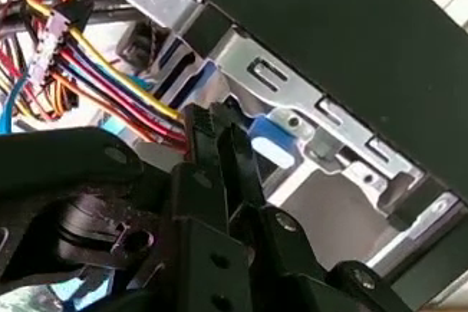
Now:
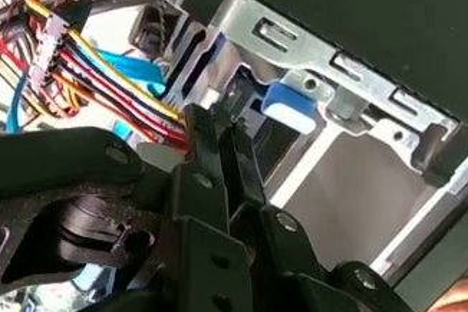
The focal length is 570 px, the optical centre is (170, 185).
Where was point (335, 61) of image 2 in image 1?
[320, 104]
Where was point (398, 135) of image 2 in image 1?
[368, 178]
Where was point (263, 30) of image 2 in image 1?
[257, 69]
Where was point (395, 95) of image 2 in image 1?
[371, 142]
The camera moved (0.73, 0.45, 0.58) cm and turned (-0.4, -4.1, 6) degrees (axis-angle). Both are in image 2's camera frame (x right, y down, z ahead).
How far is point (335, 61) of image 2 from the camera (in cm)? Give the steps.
Match in image 1: (320, 104)
Lens distortion: small
With the camera's turn undone = (320, 104) rotated by (0.4, 4.1, -6) degrees = (355, 80)
Disparity in x = 355 − 335 = 20 px
Pixels from centre = 355 − 170 = 185 px
Depth = (focal length × move right − pixels from centre × move ahead) / disparity = (570 × 0.73 − 185 × 0.58) / 20 = (416.1 − 107.3) / 20 = 308.8 / 20 = 15.4 cm
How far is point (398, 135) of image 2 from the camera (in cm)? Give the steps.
Match in image 1: (368, 178)
Lens distortion: small
With the camera's turn undone = (368, 178) rotated by (0.4, 4.1, -6) degrees = (413, 150)
Disparity in x = 413 − 398 = 15 px
Pixels from centre = 413 − 170 = 243 px
Depth = (focal length × move right − pixels from centre × move ahead) / disparity = (570 × 0.73 − 243 × 0.58) / 15 = (416.1 − 140.94) / 15 = 275.16 / 15 = 18.3 cm
